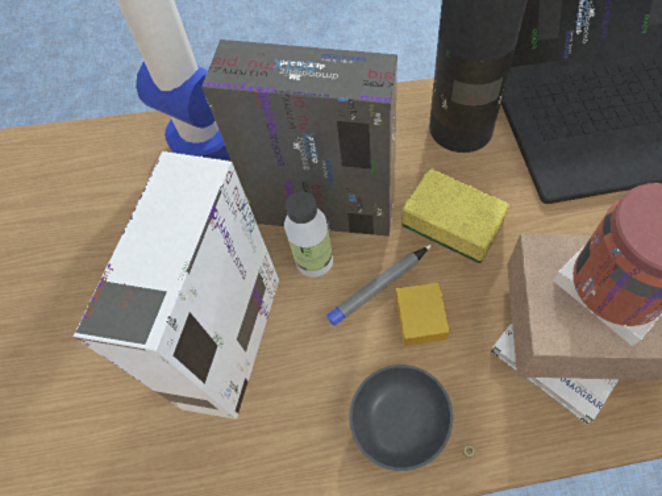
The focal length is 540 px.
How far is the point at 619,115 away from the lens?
0.695 meters

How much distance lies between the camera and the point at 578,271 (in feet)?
1.522

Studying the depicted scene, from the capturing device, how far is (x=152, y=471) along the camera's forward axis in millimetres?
549

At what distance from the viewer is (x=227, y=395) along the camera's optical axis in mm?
523

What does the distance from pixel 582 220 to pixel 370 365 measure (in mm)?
317

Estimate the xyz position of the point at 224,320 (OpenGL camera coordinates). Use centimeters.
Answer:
(-9.0, -6.3, -48.6)

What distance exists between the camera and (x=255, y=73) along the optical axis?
0.483 m

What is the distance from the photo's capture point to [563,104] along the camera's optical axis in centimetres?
71.3

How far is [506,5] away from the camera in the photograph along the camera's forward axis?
508 millimetres

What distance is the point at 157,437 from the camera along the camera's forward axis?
22.22 inches

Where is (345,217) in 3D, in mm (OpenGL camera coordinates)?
(18, 35, -629)

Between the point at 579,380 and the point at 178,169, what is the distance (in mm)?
431

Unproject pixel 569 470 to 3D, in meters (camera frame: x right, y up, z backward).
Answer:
(0.233, -0.218, -0.505)

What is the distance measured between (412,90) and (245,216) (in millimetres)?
383

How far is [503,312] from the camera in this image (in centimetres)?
59.0
